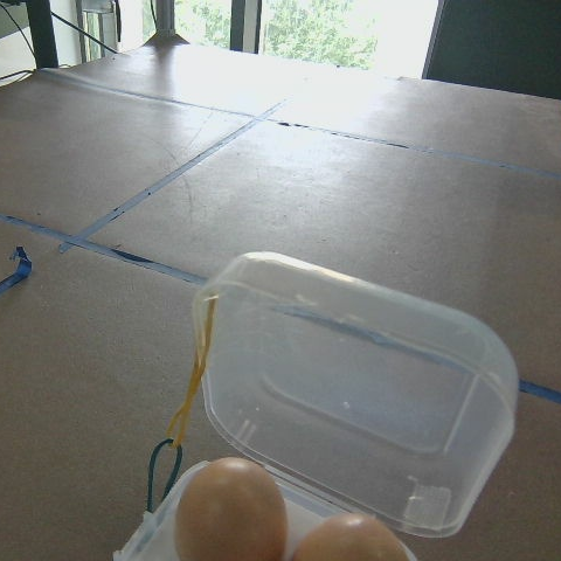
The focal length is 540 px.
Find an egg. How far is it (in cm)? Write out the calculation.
Position in the image: (230, 519)
Opposite edges: (177, 508), (284, 508)
Apparent span = 284 - 177 = 107 px
Physical span ≈ 3.9 cm
Distance from the camera = focal length · physical span / apparent span = 540 · 3.9 / 107 = 19.7 cm
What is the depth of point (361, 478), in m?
0.26
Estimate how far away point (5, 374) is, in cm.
32.2
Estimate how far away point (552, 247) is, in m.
0.49
